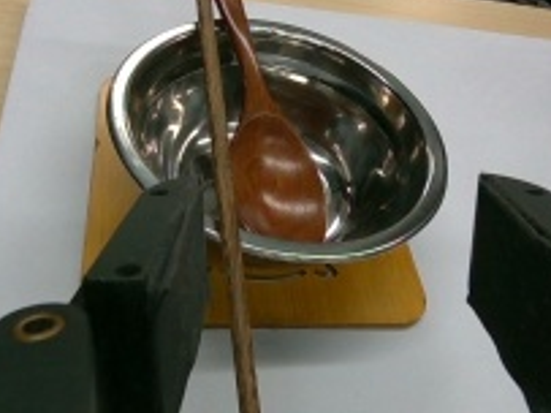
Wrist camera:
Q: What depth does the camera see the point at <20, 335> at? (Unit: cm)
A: 6.7 centimeters.
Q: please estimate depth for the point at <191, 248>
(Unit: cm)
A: 9.0 centimeters.
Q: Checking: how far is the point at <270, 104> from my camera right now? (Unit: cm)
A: 25.8 centimeters.
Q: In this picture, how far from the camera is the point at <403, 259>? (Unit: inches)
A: 10.4 inches.
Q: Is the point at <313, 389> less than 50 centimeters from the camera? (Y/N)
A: Y.
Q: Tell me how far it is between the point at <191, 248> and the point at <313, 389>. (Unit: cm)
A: 14.5 centimeters.
